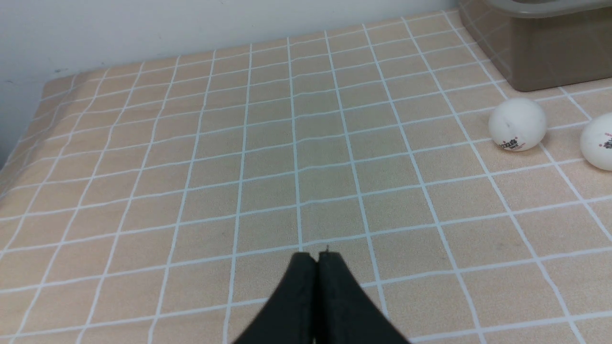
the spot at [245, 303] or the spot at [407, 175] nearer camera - the spot at [245, 303]
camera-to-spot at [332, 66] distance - 0.48 metres
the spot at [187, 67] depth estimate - 0.54 metres
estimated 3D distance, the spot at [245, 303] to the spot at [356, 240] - 0.09 metres
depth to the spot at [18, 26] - 0.55 metres
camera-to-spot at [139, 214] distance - 0.35 metres
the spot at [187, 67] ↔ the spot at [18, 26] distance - 0.23 metres
